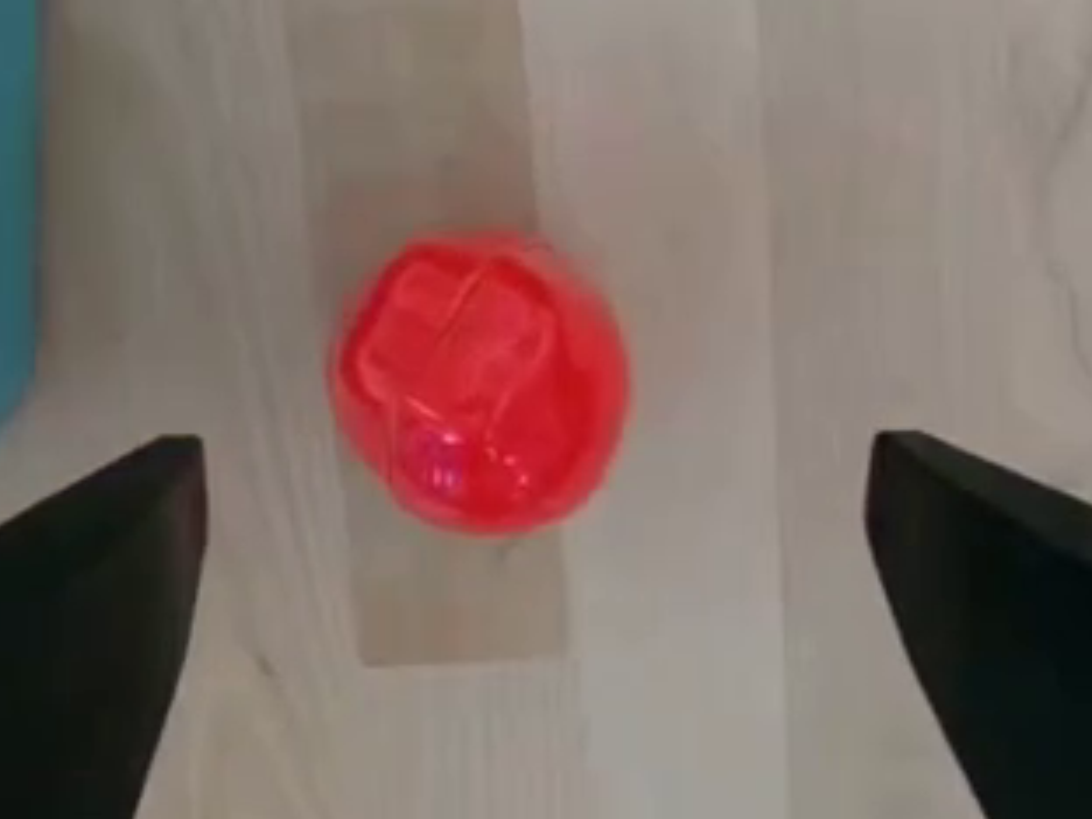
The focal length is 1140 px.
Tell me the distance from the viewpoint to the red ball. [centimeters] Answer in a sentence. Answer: The red ball sits about 18.8 centimeters away.
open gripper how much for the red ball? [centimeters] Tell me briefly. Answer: Approximately 5.3 centimeters.
